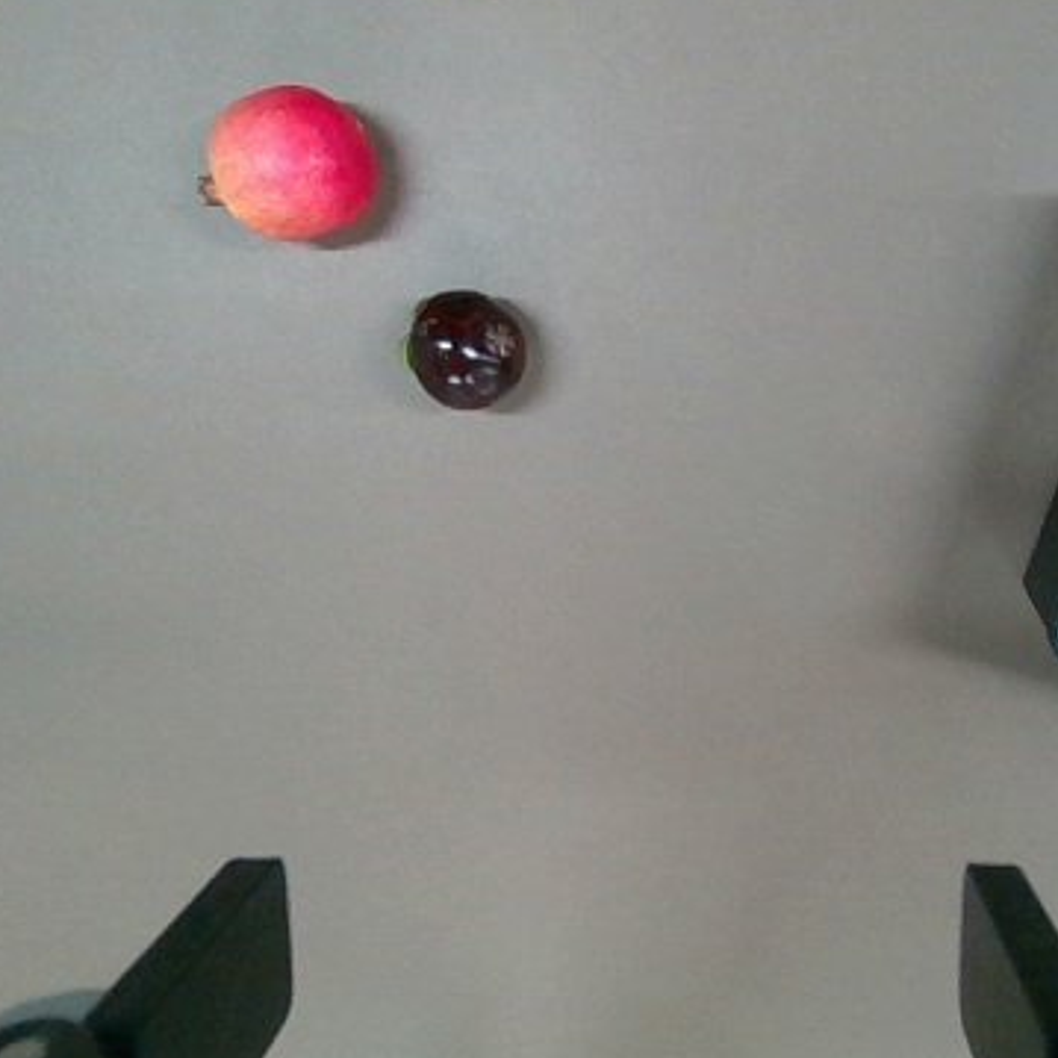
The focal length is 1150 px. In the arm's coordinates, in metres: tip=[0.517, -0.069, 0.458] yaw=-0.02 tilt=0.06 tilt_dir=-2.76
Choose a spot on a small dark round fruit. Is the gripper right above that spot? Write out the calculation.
Small dark round fruit: pixel (467, 352)
Going straight down, the gripper lands at: (721, 511)
Offset right in the picture ~ -0.124 m
Offset up in the picture ~ 0.088 m
Picture right, in the arm's axes = (cos(yaw), sin(yaw)) = (cos(-0.02), sin(-0.02)) = (1.000, -0.020)
Picture up, in the arm's axes = (-sin(yaw), cos(yaw)) = (0.020, 1.000)
Move = offset right * picture right + offset up * picture up = -0.124 * (1.000, -0.020) + 0.088 * (0.020, 1.000) = (-0.122, 0.090) m
Target = tip + move = (0.517, -0.069) + (-0.122, 0.090) = (0.395, 0.021) m
Distance to move = sqrt((-0.122)**2 + 0.090**2) = 0.152 m
Lined up (within 0.02 m)? 0.152 >= 0.02, so no
